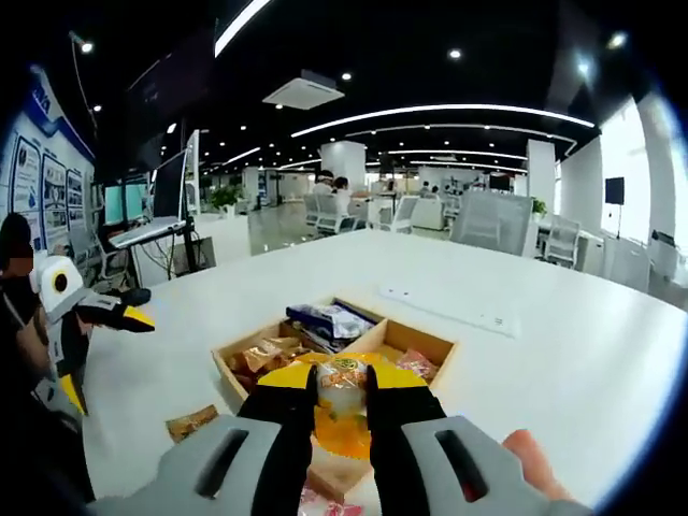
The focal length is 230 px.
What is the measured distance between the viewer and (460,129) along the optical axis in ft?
13.04

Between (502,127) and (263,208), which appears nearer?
(502,127)

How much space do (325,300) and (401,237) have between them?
72.7 cm

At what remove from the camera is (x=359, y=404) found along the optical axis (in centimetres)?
8.8

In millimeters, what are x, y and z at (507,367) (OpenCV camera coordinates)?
(225, 143, 221)

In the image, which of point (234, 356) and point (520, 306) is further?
point (520, 306)

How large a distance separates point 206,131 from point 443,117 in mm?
5110

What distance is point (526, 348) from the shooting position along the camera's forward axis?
0.803ft

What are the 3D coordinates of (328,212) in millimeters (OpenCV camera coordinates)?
(-202, -740, 3344)

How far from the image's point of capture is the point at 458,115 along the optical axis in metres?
3.40

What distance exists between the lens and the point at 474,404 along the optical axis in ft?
0.59

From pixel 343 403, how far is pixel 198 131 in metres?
3.78

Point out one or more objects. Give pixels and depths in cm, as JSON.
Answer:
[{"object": "yellow packet", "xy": [341, 413], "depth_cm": 8.5}, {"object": "tray", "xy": [425, 346], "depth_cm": 24.9}]

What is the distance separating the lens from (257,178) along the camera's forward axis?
4.95 metres

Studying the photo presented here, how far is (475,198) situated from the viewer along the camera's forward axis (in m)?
1.08

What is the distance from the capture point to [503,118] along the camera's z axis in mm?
2958

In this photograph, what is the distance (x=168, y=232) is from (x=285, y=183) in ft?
15.85

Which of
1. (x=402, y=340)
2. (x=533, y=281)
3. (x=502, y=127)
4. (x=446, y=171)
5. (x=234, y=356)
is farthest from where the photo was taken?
(x=446, y=171)
